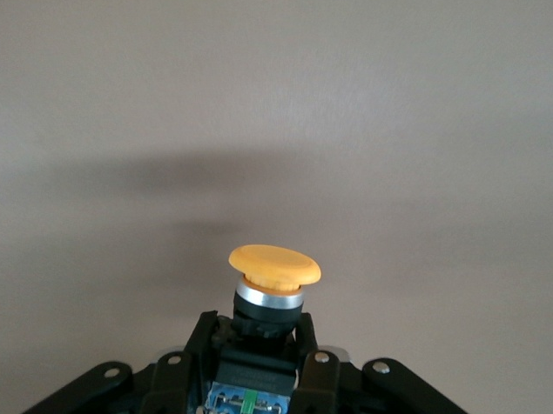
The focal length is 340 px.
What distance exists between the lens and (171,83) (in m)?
0.246

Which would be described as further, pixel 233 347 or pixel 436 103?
pixel 436 103

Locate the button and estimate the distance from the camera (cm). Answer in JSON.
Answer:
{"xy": [272, 291], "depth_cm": 13.9}

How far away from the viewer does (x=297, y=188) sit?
0.263 metres

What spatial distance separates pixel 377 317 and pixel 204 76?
23.8 cm

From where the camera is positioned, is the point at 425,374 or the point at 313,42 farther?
the point at 425,374

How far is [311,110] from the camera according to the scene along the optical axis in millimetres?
252

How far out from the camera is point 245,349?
0.452 feet

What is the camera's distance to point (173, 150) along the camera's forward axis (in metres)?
0.256

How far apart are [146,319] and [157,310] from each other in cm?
1.3

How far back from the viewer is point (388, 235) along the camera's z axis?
273 millimetres

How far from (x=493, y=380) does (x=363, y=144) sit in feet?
0.813

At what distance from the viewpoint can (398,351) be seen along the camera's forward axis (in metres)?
0.294

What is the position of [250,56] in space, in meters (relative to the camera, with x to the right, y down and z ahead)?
(-0.019, -0.109, 0.243)

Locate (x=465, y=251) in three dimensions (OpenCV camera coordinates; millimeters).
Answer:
(157, 37, 277)

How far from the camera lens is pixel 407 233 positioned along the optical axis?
273mm

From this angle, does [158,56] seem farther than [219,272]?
No
